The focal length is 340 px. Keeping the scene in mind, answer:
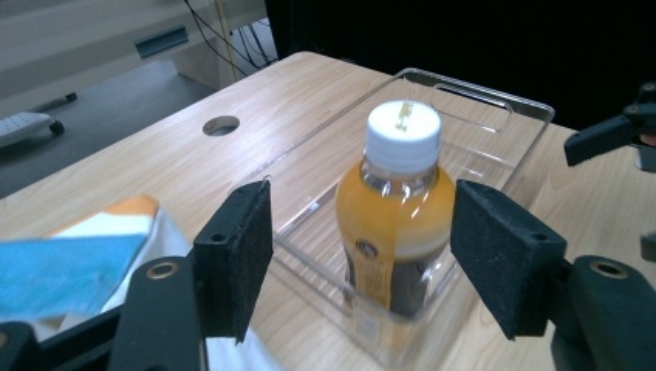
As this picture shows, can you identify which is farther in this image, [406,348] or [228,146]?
[228,146]

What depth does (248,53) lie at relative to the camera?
1711 mm

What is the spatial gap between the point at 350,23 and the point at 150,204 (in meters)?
1.459

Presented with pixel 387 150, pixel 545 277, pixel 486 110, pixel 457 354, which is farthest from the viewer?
pixel 486 110

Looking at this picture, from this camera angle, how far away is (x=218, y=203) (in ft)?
1.139

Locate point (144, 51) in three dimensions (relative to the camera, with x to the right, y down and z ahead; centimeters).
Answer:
(-70.9, -51.7, 129.3)

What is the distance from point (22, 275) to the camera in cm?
14.4

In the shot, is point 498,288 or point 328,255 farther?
point 328,255

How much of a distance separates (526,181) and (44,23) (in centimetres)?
139.0

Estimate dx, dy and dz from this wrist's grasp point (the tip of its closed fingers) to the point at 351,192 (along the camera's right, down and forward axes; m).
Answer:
(0.001, -0.003, 0.042)

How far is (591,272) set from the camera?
61 mm

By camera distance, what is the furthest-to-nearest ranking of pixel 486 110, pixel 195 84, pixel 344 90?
pixel 195 84 → pixel 344 90 → pixel 486 110

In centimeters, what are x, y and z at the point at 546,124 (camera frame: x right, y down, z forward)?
(18.9, -5.2, 28.5)

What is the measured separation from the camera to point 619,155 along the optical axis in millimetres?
364

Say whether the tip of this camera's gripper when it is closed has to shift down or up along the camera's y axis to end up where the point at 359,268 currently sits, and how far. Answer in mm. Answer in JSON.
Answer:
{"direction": "down", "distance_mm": 37}

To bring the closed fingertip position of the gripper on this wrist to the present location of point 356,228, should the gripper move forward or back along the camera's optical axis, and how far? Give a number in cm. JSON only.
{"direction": "forward", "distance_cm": 4.1}

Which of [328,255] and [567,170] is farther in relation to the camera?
[567,170]

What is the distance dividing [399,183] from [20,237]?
0.386 meters

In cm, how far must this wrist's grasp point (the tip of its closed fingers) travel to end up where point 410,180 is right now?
3.6

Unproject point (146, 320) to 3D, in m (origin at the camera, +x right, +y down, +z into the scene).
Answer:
(-0.029, 0.022, 0.053)

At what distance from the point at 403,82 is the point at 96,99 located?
1.934m

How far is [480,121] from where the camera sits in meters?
0.358

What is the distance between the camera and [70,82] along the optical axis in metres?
1.162

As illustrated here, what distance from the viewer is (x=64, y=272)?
0.493 ft

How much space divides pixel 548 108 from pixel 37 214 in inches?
20.40

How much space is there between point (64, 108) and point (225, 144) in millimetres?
1808

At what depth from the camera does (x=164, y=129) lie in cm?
45.6
